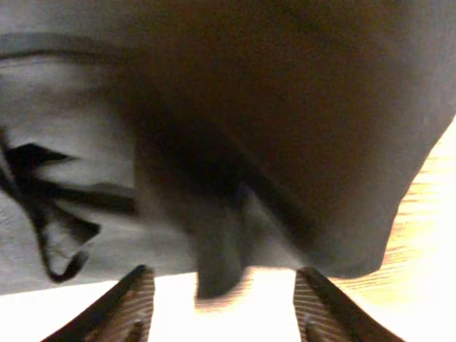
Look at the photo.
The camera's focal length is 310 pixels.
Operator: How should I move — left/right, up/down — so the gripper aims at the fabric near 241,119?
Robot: 0.9 cm right, 3.0 cm up
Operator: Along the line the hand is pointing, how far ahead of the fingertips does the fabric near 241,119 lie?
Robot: 7.9 cm
